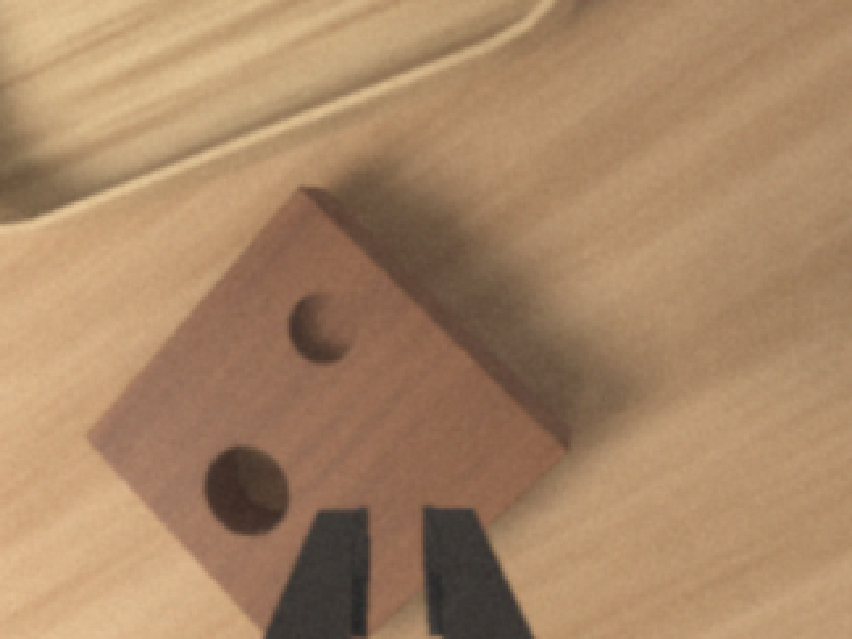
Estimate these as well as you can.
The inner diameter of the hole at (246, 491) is 2 cm.
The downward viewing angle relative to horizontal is 76 degrees.
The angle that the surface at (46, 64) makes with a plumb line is 90 degrees.
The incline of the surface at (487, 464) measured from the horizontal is 0 degrees.
